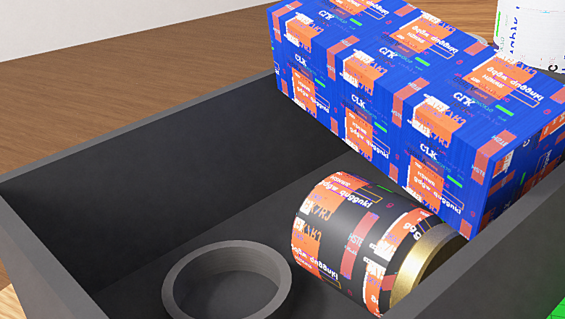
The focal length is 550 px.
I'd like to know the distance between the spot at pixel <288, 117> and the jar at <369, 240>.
~7.4 inches
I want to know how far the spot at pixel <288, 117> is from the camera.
Roughly 19.8 inches from the viewpoint.
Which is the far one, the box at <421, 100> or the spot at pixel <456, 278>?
I'd go with the box at <421, 100>.
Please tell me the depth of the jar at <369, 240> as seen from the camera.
The camera is 13.6 inches from the jar at <369, 240>.
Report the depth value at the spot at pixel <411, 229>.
The depth is 13.3 inches.
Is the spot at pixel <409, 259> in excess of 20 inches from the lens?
No
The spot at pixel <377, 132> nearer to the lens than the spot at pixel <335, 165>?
Yes
